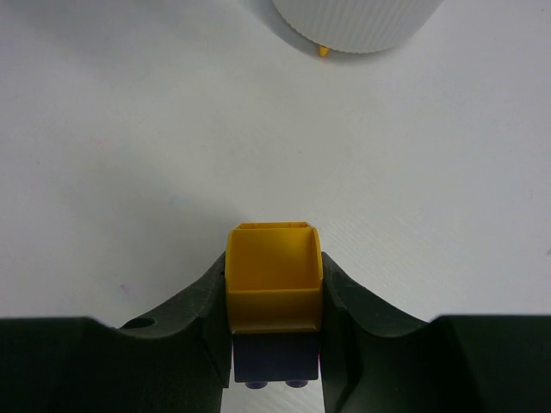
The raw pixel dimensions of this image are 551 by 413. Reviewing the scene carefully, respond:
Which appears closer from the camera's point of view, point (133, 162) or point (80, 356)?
point (80, 356)

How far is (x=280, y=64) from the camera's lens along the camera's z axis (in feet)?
0.904

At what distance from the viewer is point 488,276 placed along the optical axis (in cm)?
25.6

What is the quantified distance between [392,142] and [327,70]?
8.0cm

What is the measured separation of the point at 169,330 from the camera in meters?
0.068

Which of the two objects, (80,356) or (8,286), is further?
(8,286)

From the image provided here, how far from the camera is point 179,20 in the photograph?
0.275 meters

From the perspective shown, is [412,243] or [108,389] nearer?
[108,389]

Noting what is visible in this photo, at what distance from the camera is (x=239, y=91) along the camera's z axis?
0.268 meters

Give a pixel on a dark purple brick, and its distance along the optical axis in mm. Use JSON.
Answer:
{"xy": [275, 362], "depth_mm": 123}

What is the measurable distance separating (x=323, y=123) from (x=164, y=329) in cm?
22.7

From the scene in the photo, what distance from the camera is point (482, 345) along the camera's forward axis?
0.033 metres

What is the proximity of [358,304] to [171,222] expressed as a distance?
0.600ft

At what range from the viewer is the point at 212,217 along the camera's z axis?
24.6 cm

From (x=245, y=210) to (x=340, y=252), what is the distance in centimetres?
7.6

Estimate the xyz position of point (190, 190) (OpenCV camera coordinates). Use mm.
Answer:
(-65, -13, 248)

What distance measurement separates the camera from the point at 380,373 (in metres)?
0.055

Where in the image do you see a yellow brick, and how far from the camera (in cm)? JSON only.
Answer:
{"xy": [274, 288], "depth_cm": 11.4}

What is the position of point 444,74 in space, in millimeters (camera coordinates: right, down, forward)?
(142, -116, 289)

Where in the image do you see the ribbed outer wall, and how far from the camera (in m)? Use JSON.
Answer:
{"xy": [353, 21], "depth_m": 0.227}
